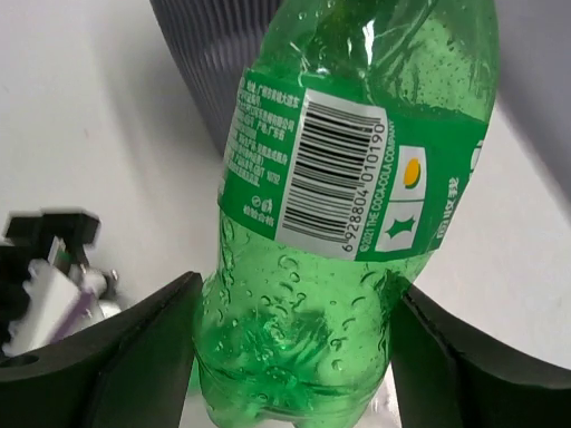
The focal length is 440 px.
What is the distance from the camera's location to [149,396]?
100 millimetres

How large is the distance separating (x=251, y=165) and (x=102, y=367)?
0.052m

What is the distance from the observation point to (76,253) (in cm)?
31.9

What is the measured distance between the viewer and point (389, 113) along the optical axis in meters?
0.094

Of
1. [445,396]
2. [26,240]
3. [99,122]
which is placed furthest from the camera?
[99,122]

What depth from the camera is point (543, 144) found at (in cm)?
52.6

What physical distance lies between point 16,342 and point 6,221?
289 mm

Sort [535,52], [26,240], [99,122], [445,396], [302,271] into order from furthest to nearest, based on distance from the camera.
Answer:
[99,122] → [535,52] → [26,240] → [302,271] → [445,396]

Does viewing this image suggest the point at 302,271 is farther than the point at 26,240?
No

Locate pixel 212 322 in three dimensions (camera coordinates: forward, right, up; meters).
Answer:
(0.125, -0.021, -0.031)

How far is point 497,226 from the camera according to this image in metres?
0.503

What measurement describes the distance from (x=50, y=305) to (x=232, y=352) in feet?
0.632

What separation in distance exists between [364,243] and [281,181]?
0.080 ft

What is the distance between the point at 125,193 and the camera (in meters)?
0.516

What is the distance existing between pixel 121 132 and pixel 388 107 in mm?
509

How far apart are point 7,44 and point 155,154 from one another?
26.0 cm

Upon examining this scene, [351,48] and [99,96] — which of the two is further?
[99,96]

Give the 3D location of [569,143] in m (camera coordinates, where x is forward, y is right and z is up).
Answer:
(0.487, 0.330, 0.083)

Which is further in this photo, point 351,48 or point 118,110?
point 118,110

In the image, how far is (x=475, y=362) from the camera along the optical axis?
73mm

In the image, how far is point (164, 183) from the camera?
0.522 meters

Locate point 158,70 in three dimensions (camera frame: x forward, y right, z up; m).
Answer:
(0.582, -0.162, 0.184)

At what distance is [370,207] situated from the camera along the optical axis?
9.9 centimetres
